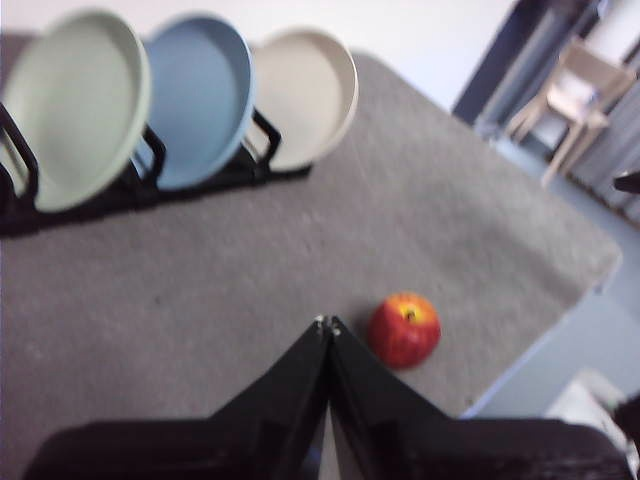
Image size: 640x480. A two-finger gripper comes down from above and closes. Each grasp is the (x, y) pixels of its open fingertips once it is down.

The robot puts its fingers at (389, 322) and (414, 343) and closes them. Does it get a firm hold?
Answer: No

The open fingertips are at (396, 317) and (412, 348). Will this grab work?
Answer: No

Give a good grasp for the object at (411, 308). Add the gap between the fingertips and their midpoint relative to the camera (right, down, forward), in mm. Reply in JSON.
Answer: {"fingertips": [[368, 304], [437, 363]], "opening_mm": 89, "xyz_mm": [75, 94, 460]}

